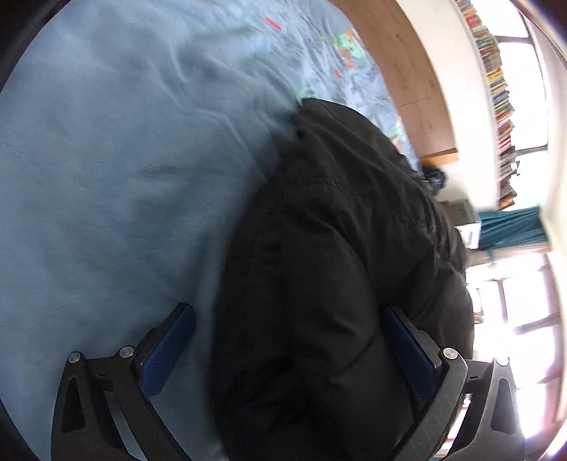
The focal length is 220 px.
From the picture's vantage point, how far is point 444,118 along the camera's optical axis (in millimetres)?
1053

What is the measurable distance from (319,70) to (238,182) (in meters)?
0.351

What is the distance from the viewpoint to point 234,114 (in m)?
0.124

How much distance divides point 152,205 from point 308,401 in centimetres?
10.5

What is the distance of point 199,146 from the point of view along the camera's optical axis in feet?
0.337

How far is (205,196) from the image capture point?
0.341 ft

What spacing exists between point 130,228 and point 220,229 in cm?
4.7

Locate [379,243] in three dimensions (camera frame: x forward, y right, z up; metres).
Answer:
(0.106, 0.047, -0.001)

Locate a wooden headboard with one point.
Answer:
[408,71]

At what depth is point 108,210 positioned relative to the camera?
6.5 cm

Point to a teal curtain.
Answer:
(510,227)

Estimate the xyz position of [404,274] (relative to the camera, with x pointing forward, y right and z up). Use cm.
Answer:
(10.3, 6.1, -1.7)

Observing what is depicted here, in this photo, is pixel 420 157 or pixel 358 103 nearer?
pixel 358 103

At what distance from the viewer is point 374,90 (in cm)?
81.3

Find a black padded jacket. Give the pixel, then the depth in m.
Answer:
[337, 248], 0.091 m

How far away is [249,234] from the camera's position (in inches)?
4.48

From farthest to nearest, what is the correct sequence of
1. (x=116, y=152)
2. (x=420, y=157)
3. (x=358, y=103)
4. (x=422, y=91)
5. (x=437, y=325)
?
(x=420, y=157) → (x=422, y=91) → (x=358, y=103) → (x=437, y=325) → (x=116, y=152)

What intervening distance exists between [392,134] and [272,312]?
1129mm

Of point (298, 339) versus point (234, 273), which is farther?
point (234, 273)

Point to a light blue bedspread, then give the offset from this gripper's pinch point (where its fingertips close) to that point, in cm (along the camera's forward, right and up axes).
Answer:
(106, 177), offset (-6.6, -7.5, 6.2)

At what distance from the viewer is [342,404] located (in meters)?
0.062
